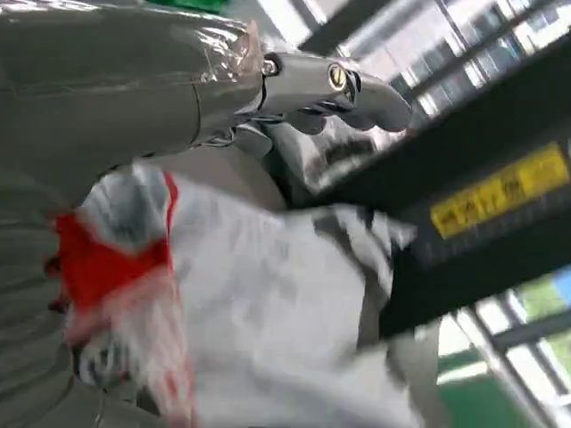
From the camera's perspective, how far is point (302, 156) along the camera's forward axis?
0.36m

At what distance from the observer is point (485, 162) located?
0.24 metres

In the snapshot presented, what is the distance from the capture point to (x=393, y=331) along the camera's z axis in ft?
1.02

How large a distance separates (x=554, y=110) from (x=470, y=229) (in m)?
0.09

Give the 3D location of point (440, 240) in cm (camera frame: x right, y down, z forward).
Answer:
(11.2, 1.9, 26.8)

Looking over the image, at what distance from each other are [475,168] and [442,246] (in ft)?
0.20

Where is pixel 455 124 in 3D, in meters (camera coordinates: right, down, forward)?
(0.109, -0.058, 0.238)

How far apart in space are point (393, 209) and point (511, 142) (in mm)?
88

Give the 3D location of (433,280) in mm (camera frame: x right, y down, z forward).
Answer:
(112, 51, 281)

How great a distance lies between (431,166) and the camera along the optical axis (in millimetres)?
253

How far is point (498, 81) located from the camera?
0.726 feet

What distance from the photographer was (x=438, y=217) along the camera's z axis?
0.26m

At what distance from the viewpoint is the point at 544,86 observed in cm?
21.0

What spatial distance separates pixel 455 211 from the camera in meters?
0.26

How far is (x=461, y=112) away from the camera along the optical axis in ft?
0.77

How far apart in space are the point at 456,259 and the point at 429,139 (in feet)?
0.29

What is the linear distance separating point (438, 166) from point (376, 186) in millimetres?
46

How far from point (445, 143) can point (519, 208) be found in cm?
6.5
